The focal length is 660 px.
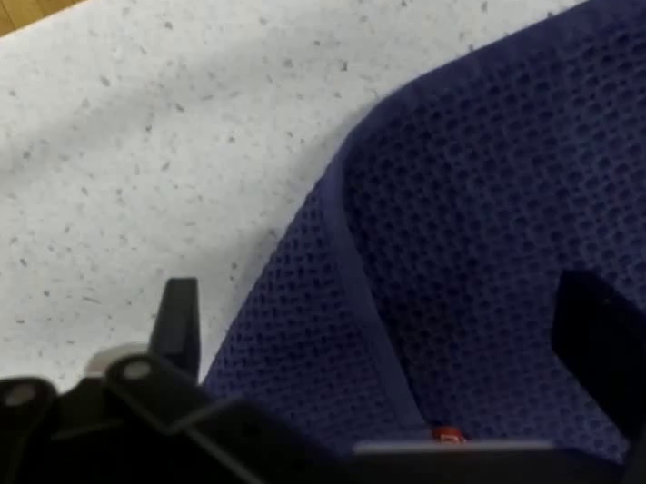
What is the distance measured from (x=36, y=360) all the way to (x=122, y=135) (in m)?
0.098

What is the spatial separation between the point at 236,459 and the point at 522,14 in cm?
14.4

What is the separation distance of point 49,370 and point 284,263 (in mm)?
109

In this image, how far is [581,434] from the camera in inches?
8.97

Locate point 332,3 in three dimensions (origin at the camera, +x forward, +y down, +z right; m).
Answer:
(0.181, -0.066, 0.002)

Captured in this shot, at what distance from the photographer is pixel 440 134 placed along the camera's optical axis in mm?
191

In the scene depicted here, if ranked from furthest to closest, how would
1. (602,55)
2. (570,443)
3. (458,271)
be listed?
1. (570,443)
2. (458,271)
3. (602,55)

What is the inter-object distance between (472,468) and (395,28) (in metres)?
0.126

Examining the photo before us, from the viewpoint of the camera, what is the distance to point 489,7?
0.590ft

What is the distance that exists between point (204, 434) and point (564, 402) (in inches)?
6.43

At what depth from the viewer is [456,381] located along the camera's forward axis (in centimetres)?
22.3

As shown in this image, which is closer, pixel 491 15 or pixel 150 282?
pixel 491 15

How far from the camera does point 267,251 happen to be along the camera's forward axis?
21.4cm

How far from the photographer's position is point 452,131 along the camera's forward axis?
191 millimetres

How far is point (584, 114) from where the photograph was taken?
0.186 m

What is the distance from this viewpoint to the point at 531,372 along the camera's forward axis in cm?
22.0

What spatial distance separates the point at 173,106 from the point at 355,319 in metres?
0.084

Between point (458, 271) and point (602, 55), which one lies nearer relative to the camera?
point (602, 55)

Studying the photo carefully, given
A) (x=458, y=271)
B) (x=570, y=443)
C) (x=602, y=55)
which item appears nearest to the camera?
(x=602, y=55)

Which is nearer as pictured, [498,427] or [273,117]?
[273,117]

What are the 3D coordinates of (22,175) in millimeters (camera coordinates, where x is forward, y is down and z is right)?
(209, -22, -99)

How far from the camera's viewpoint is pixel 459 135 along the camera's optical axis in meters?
0.191

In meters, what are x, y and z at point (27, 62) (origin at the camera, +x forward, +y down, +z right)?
(0.193, -0.055, -0.090)
